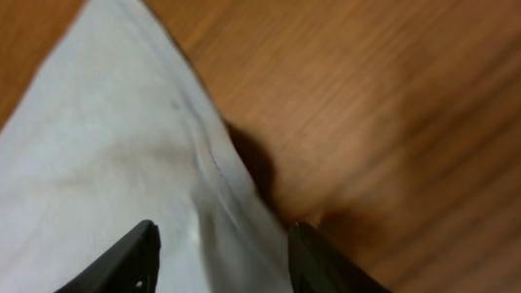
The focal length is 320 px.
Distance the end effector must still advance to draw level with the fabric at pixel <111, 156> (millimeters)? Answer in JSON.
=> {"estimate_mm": 72}
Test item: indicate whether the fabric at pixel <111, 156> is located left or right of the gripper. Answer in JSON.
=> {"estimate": "left"}
